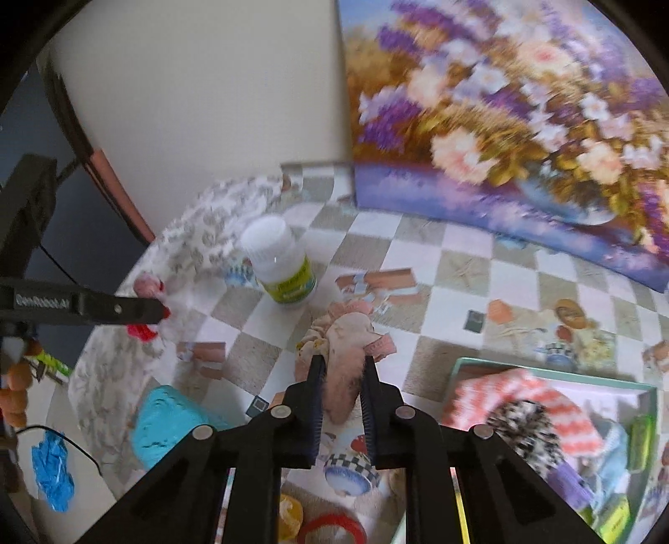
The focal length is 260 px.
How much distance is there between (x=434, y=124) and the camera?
9.92 inches

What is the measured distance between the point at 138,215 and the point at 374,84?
150.0cm

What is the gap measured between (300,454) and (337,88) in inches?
18.86

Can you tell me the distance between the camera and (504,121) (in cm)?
20.5

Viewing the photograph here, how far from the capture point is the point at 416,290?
11.00 inches

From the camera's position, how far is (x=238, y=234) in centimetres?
42.1

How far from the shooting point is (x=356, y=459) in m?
0.193

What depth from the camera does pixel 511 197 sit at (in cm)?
25.9

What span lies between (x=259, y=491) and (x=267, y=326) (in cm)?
26.1

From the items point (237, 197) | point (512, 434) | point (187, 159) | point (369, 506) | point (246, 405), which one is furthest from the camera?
point (187, 159)

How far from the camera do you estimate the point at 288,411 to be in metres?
0.075

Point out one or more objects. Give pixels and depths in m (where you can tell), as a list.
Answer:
- striped coral cloth (521, 394): 0.145 m
- beige-pink fabric scrunchie (343, 334): 0.132 m
- red tape roll (334, 527)
- teal-rimmed box (459, 366): 0.193 m
- floral canvas painting (502, 125): 0.210 m
- green label (291, 284): 0.264 m

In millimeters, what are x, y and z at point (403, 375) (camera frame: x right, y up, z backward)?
(61, -76, -230)

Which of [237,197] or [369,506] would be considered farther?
[237,197]

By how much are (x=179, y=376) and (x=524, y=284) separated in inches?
17.66

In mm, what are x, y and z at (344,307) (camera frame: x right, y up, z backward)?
(3, -7, -145)

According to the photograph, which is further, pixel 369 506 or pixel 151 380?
pixel 151 380

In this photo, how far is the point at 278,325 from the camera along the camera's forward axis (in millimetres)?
293
